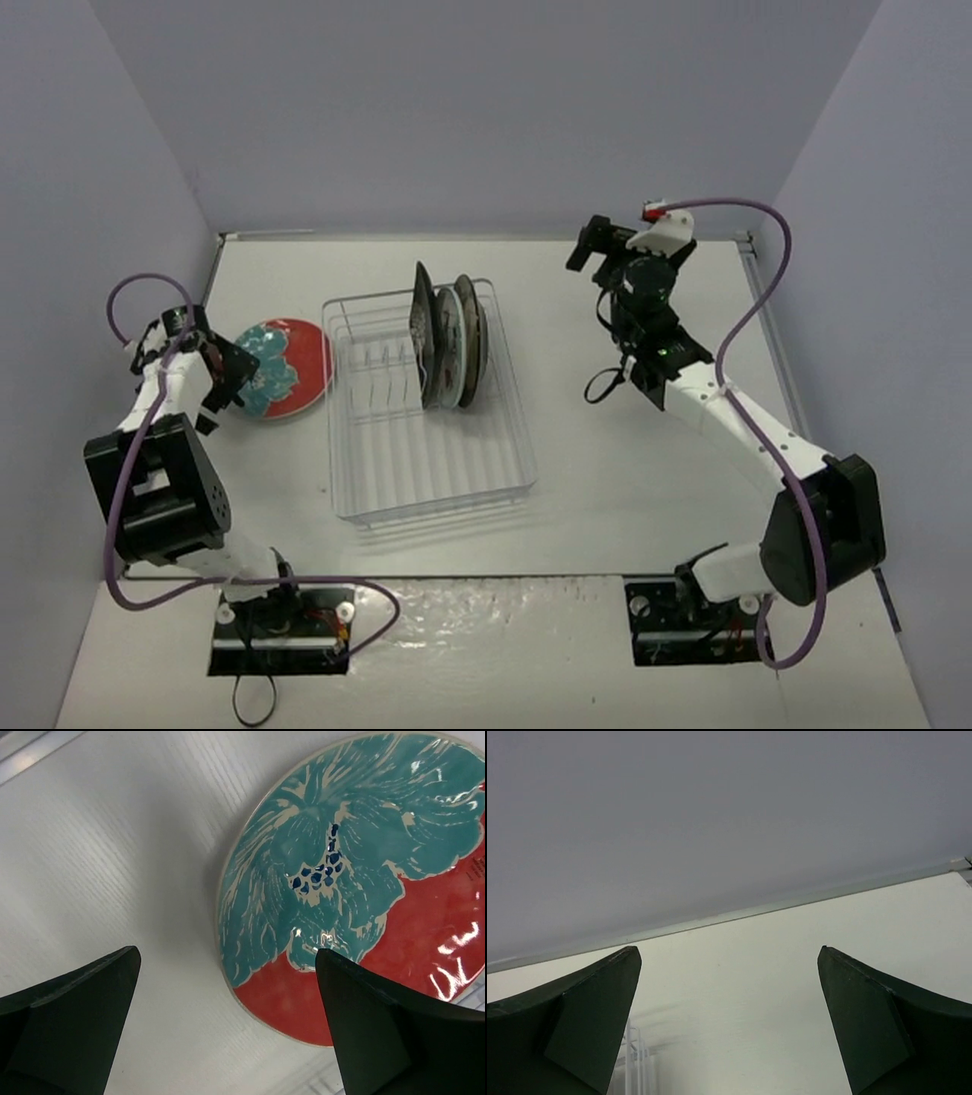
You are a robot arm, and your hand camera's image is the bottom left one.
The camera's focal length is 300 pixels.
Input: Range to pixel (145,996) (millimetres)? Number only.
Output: 213
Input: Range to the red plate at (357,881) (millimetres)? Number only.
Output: 202
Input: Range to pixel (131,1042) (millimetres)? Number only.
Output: 224
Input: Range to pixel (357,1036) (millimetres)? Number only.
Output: 98
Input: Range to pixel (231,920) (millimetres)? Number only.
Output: 186
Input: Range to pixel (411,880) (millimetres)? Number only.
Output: 208
